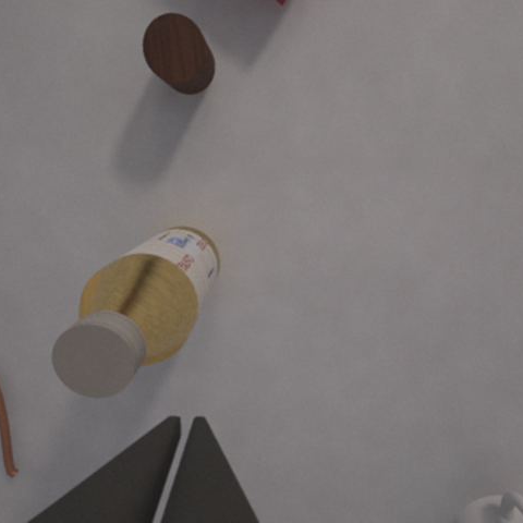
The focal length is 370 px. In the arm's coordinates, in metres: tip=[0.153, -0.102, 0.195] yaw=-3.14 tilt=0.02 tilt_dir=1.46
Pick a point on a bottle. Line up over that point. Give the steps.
Bottle: pixel (136, 312)
Spot straight below the gripper: (240, 260)
Gap right in the picture ≈ -0.033 m
Gap up in the picture ≈ 0.010 m (measured parallel to the ground, though from here the point appears below the landing spot)
Picture right, in the arm's axes = (cos(yaw), sin(yaw)) = (cos(-3.14), sin(-3.14)) = (-1.000, -0.002)
Picture up, in the arm's axes = (-sin(yaw), cos(yaw)) = (0.002, -1.000)
Move = gap right × picture right + gap up × picture up = -0.033 × (-1.000, -0.002) + 0.010 × (0.002, -1.000) = (0.033, -0.010) m
Goal = tip + move = (0.153, -0.102) + (0.033, -0.010) = (0.186, -0.112) m
Distance to move = √(0.033² + (-0.010)²) = 0.034 m
Already lined up (within 0.02 m)? 0.034 ≥ 0.02, so no
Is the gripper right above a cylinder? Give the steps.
Cylinder: pixel (179, 53)
Spot straight below the gripper: (240, 260)
Gap right in the picture ≈ -0.032 m
Gap up in the picture ≈ 0.128 m
Picture right, in the arm's axes = (cos(yaw), sin(yaw)) = (cos(-3.14), sin(-3.14)) = (-1.000, -0.002)
Picture up, in the arm's axes = (-sin(yaw), cos(yaw)) = (0.002, -1.000)
Move = gap right × picture right + gap up × picture up = -0.032 × (-1.000, -0.002) + 0.128 × (0.002, -1.000) = (0.032, -0.128) m
Goal = tip + move = (0.153, -0.102) + (0.032, -0.128) = (0.185, -0.230) m
Distance to move = √(0.032² + (-0.128)²) = 0.132 m
Lined up (within 0.02 m)? 0.132 ≥ 0.02, so no
